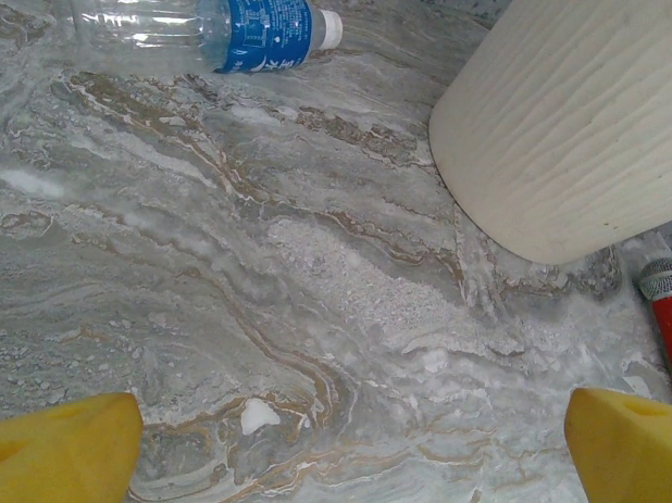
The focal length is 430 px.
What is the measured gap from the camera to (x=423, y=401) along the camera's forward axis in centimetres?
28.3

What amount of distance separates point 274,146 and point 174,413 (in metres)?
0.200

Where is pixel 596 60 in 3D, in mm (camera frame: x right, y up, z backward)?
(157, 116, -253)

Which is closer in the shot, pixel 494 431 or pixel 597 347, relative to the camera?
pixel 494 431

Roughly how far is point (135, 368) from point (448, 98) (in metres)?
0.335

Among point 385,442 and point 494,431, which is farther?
point 494,431

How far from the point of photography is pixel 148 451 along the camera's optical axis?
0.669 feet

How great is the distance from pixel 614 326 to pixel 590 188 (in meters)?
0.188

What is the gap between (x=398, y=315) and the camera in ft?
1.003

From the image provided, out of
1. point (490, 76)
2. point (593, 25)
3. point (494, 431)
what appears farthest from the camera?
point (490, 76)

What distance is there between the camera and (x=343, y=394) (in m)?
0.260

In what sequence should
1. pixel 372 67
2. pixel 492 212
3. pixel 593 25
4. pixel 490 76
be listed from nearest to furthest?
1. pixel 593 25
2. pixel 490 76
3. pixel 492 212
4. pixel 372 67

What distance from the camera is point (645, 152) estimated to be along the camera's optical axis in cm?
26.6

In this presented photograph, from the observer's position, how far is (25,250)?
221 mm

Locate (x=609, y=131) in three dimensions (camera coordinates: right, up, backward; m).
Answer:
(0.177, 0.078, -0.271)

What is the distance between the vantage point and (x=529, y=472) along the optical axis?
0.962ft

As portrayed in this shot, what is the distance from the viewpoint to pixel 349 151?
0.360 meters

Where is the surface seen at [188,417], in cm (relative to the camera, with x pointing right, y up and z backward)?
(-7.6, -8.5, -21.8)

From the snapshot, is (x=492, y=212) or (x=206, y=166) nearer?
(x=206, y=166)

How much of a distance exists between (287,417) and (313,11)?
298 mm

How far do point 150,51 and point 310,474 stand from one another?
0.288 m

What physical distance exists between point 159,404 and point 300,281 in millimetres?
111

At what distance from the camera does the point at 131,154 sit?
0.890 ft
